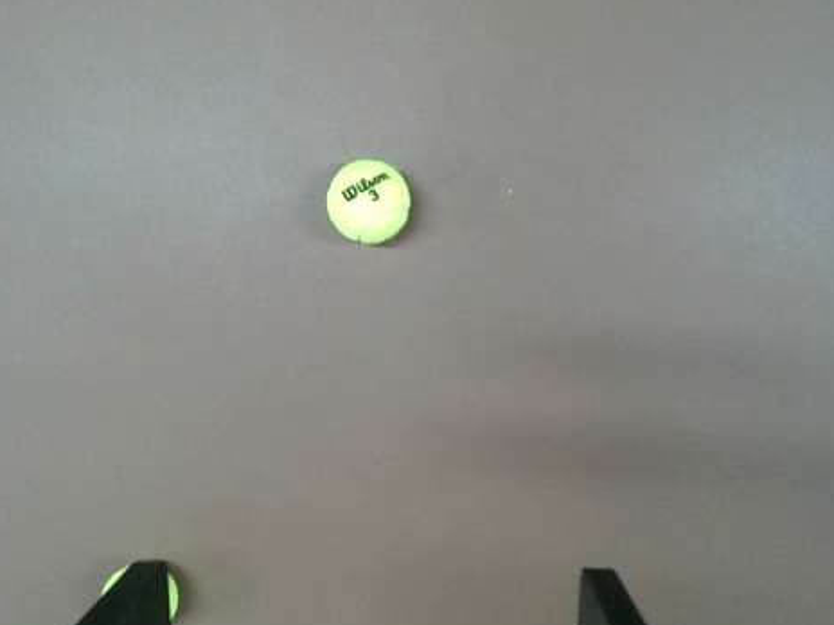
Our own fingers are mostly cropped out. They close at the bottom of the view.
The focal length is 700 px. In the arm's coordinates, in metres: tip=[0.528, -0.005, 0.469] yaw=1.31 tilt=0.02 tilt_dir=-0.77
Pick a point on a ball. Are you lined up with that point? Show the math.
Ball: at (369, 202)
Spot straight below the gripper: (414, 355)
Offset right in the picture ~ -0.031 m
Offset up in the picture ~ 0.133 m
Picture right, in the arm's axes = (cos(yaw), sin(yaw)) = (cos(1.31), sin(1.31)) = (0.258, 0.966)
Picture up, in the arm's axes = (-sin(yaw), cos(yaw)) = (-0.966, 0.258)
Move = offset right * picture right + offset up * picture up = -0.031 * (0.258, 0.966) + 0.133 * (-0.966, 0.258) = (-0.136, 0.004) m
Target = tip + move = (0.528, -0.005) + (-0.136, 0.004) = (0.392, -0.001) m
Distance to move = sqrt((-0.136)**2 + 0.004**2) = 0.136 m
Lined up (within 0.02 m)? 0.136 >= 0.02, so no
